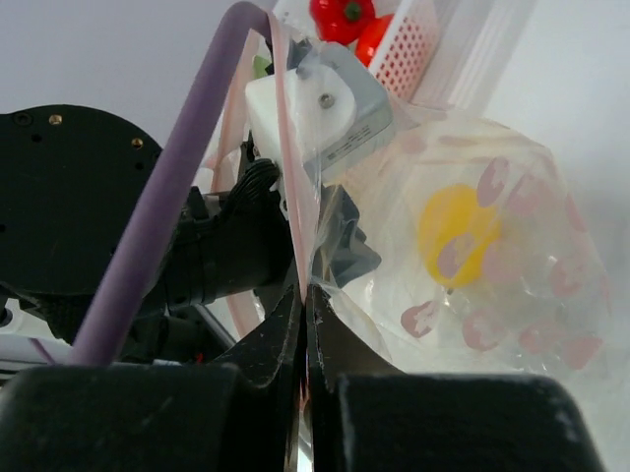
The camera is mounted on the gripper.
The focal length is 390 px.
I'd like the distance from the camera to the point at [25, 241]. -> Around 134 millimeters.
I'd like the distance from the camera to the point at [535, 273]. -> Around 316 millimeters.
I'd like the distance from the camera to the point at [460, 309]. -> Around 347 millimeters.
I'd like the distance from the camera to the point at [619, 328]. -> Around 259 millimeters.
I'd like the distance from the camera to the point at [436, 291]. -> Around 357 millimeters.
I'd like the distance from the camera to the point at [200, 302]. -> Around 191 millimeters.
